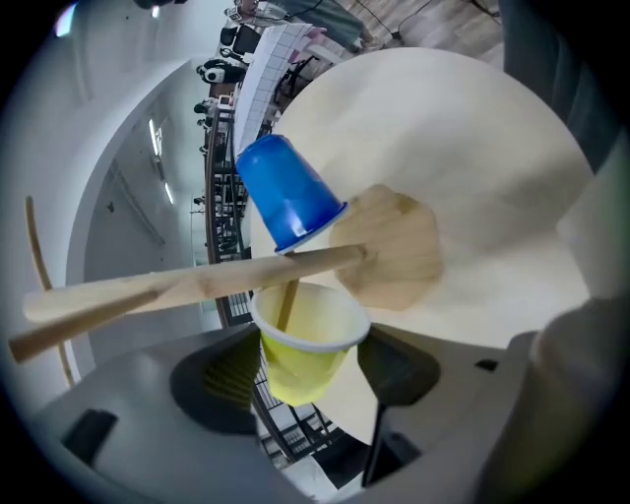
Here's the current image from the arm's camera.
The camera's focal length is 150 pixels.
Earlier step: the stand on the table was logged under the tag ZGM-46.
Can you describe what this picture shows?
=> A fisheye view from a gripper shows its dark-tipped jaws around a cup beside a wooden stand with pegs on a round pale table, with a room and railing in the background.
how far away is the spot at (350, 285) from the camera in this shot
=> 0.222 metres
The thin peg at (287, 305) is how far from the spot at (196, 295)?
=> 0.065 metres
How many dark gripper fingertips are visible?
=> There are two dark gripper fingertips visible.
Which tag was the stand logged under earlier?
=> The stand was logged under the tag ZGM-46.
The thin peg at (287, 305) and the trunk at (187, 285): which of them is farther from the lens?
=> the thin peg
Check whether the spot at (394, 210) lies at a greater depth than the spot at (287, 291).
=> yes
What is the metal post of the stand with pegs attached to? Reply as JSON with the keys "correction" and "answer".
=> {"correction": "The post is wooden, not metal.", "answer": "It is attached to a flat wooden base."}
